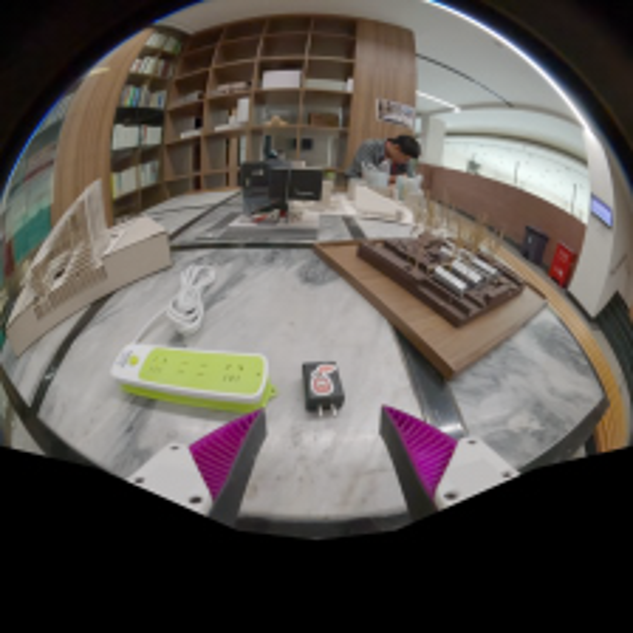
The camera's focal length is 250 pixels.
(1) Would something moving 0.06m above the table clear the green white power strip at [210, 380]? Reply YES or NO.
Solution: YES.
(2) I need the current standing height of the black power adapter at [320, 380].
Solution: Approximately 0.024m.
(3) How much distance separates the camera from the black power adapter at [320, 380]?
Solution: Approximately 0.248m.
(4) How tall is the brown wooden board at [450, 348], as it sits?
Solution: Approximately 0.020m.
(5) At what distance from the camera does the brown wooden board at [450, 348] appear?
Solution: Approximately 0.324m.
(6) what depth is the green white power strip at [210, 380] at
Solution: Approximately 0.227m.
